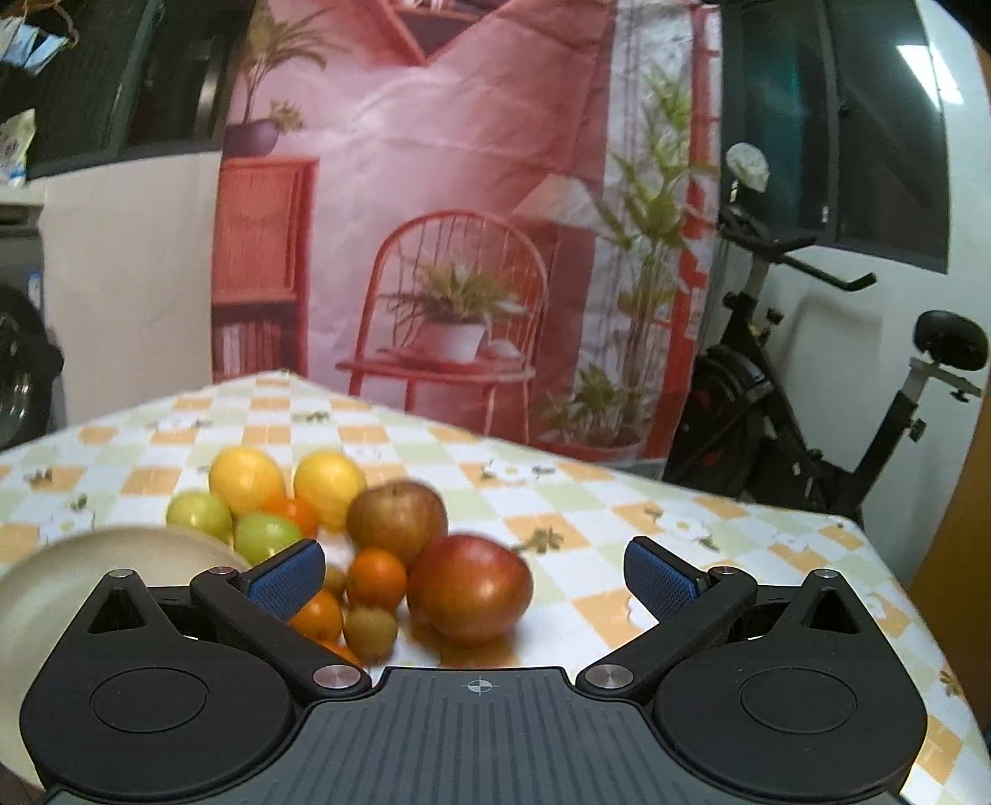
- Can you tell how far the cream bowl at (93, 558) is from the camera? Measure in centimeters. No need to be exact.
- 21 cm
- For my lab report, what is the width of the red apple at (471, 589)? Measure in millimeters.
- 63 mm
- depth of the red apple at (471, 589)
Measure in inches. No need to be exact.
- 9 in
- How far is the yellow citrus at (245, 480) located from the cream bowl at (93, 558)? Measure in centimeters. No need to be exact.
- 13 cm
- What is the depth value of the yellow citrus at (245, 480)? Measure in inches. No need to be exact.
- 12 in
